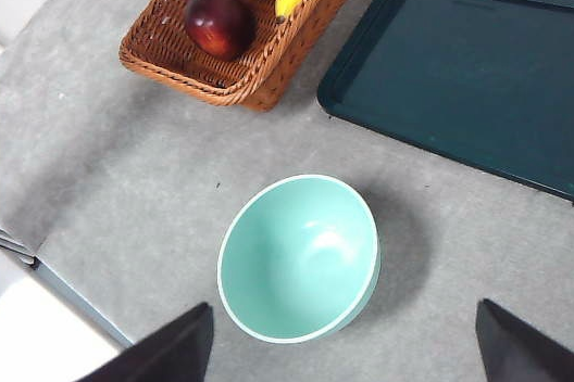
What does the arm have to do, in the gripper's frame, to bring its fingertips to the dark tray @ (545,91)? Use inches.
Right: 6.0 inches, up: 0.5 inches, forward: 10.8 inches.

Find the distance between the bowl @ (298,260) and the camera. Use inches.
Approx. 15.2 inches.

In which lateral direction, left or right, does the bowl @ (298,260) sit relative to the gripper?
Left.

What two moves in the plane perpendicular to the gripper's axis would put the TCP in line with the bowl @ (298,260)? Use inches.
Left: 1.5 inches, down: 4.4 inches.

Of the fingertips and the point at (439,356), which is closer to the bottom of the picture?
The point at (439,356).

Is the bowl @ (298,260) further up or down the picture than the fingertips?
Up.

